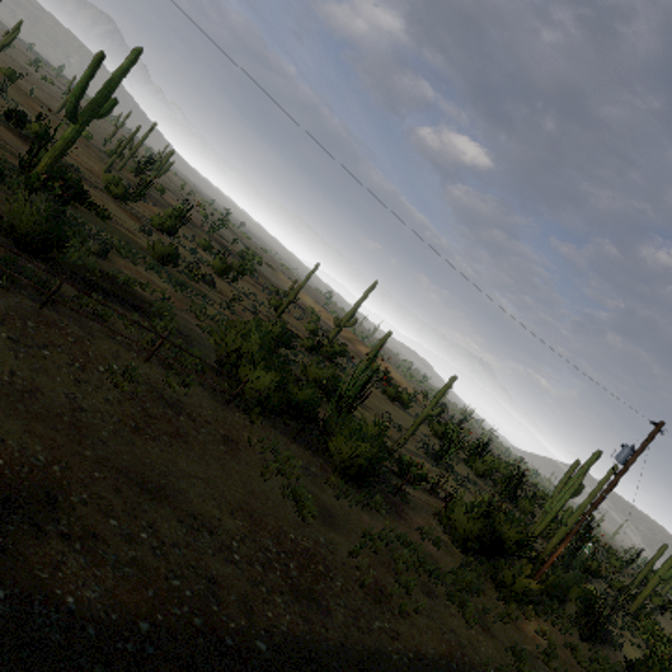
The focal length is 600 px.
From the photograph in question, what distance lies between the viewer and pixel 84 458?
9248 mm

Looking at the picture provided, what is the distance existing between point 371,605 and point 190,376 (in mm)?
6988

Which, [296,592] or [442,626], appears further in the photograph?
[442,626]

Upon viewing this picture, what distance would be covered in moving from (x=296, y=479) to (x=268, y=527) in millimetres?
3351

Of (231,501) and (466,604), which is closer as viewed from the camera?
(231,501)

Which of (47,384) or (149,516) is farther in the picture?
(47,384)

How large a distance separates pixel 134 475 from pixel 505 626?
40.6ft

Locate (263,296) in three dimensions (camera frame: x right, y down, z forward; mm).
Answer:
(-8794, -4763, 79478)

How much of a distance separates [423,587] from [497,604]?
4.80 m

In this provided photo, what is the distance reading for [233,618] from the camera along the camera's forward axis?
26.8ft

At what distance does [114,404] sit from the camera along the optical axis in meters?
11.9

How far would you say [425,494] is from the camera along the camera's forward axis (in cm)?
2556

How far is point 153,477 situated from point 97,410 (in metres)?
1.74

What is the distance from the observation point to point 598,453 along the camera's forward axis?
32.6 m

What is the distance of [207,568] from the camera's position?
8.92 metres

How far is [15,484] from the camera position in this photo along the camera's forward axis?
7.65 metres

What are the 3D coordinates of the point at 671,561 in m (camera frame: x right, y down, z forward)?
(25.11, 16.98, 40.75)

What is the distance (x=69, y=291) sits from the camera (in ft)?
54.4

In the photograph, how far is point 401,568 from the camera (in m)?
14.3

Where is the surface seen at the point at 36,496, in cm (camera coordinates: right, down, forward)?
(-353, 196, 773)

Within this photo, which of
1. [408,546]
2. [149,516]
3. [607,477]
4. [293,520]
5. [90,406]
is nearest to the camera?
[149,516]

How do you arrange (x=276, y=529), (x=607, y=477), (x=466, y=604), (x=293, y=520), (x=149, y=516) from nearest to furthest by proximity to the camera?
(x=149, y=516)
(x=276, y=529)
(x=293, y=520)
(x=466, y=604)
(x=607, y=477)

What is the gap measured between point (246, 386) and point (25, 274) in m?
5.63
